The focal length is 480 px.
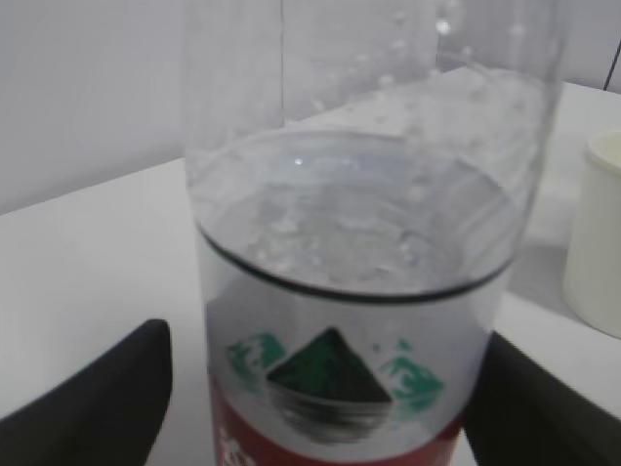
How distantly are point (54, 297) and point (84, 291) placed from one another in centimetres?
1.4

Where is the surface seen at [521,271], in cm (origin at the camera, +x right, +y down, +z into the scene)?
(12.2, 2.2, 28.0)

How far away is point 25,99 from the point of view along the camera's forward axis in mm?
297

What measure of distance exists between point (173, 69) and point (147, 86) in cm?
2.5

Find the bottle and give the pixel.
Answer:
(360, 253)

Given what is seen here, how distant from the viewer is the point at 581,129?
1.648 feet

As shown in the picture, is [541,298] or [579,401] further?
[541,298]

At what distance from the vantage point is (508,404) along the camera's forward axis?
3.75 inches

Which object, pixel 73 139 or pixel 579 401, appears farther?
pixel 73 139

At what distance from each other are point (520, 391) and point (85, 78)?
324 mm

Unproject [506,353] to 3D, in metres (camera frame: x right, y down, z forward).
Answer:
(0.041, 0.025, 0.102)

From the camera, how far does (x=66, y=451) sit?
2.85 inches

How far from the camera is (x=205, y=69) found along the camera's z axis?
38.2 cm

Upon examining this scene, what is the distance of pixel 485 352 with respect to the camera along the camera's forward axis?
0.337ft

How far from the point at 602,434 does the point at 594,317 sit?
18.9 centimetres

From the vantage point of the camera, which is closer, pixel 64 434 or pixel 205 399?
pixel 64 434

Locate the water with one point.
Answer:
(354, 229)

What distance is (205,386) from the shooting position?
0.651 feet

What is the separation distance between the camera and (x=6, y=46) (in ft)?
0.908
